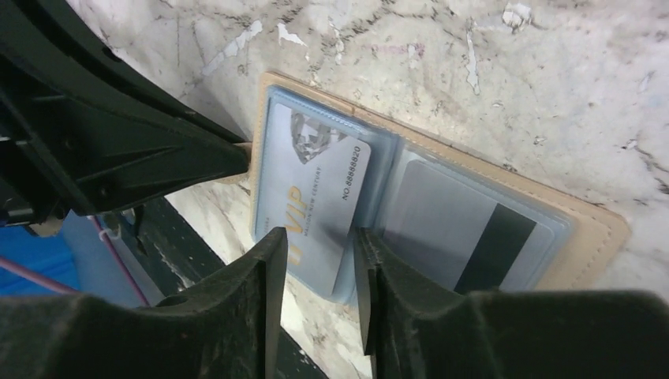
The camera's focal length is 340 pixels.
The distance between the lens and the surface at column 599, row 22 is 9 centimetres.
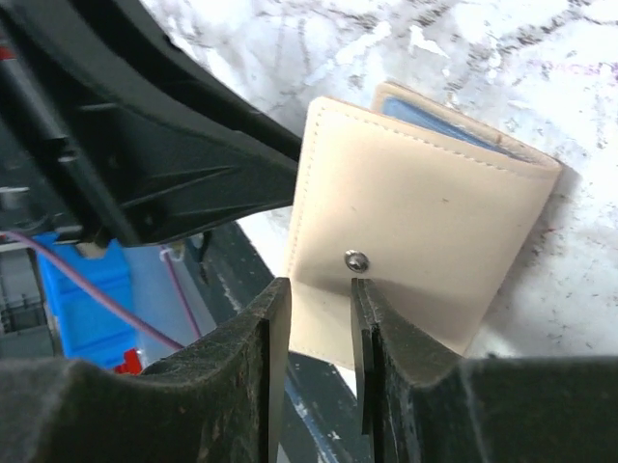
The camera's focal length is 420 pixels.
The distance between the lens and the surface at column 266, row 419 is 9 centimetres.
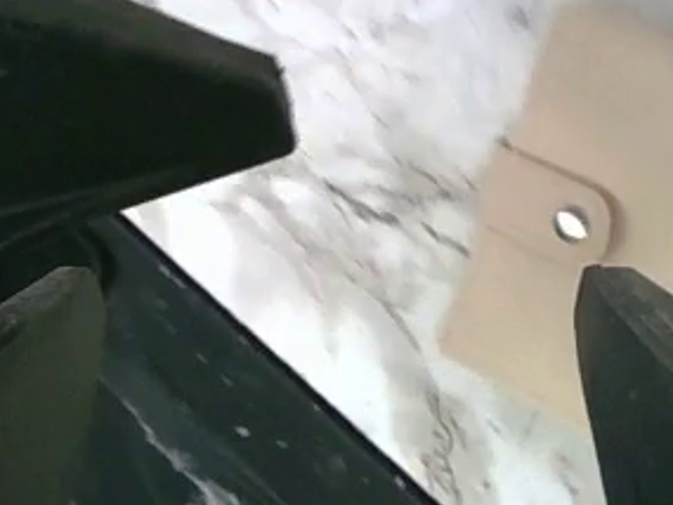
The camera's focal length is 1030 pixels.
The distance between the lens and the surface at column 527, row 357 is 28 centimetres.
